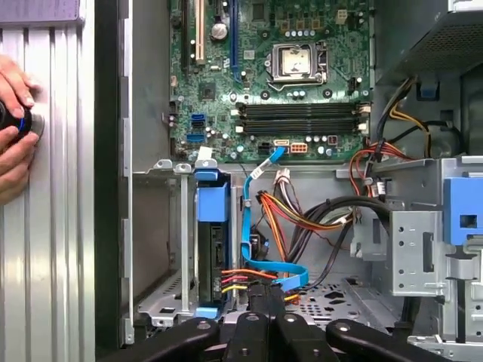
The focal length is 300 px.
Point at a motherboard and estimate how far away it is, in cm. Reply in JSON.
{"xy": [270, 73], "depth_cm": 36.7}
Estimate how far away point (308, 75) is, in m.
0.361
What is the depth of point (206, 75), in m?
0.378
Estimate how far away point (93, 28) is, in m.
0.225
